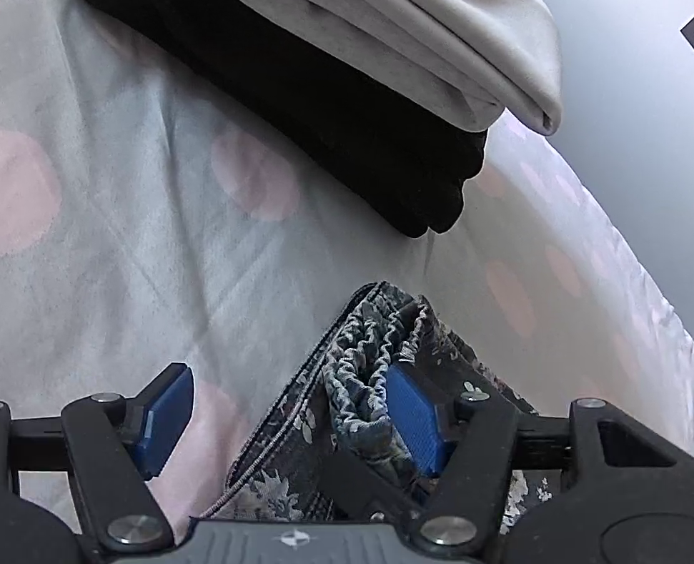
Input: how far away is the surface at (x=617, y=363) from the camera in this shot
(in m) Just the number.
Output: 0.590
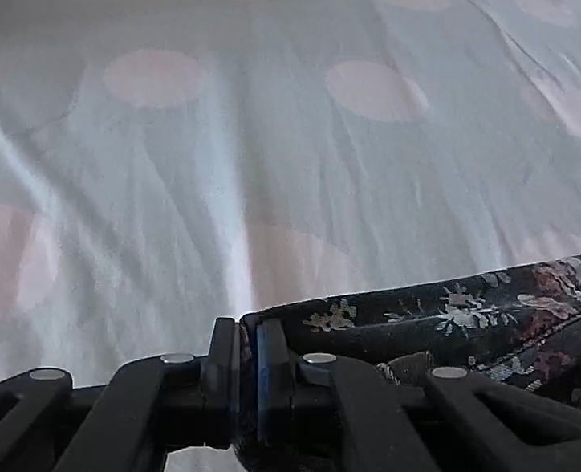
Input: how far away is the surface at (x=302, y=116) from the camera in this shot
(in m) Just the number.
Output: 0.370
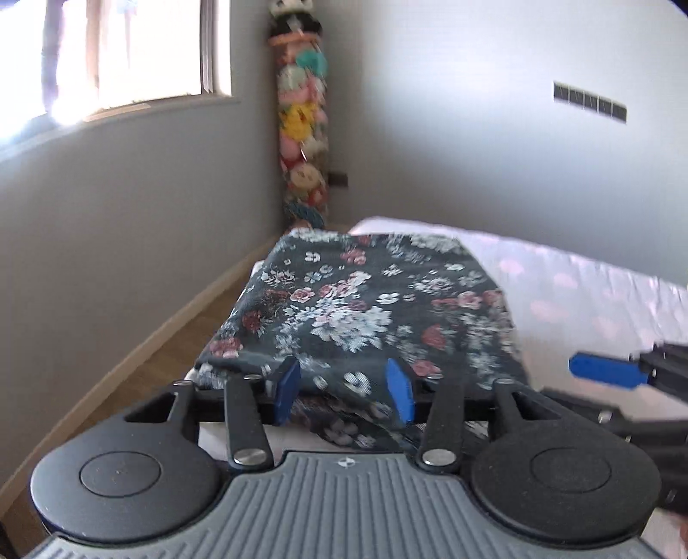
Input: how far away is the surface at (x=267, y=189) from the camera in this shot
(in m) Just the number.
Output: 1.647
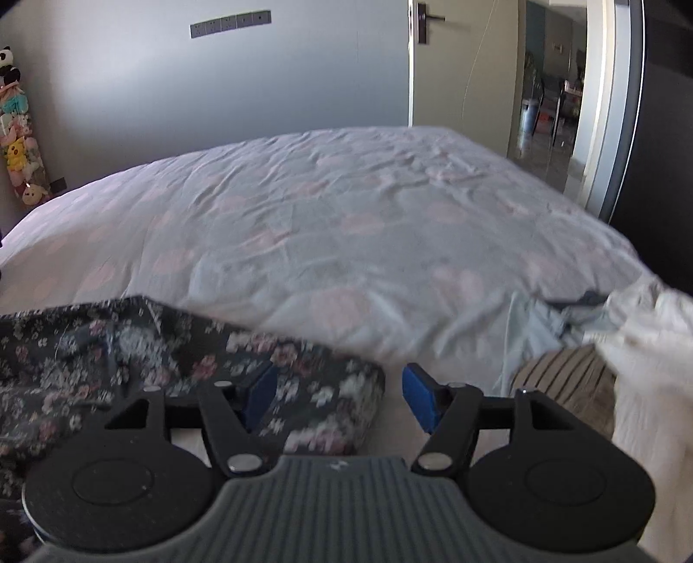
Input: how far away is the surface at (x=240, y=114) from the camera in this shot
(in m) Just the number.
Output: 1.527
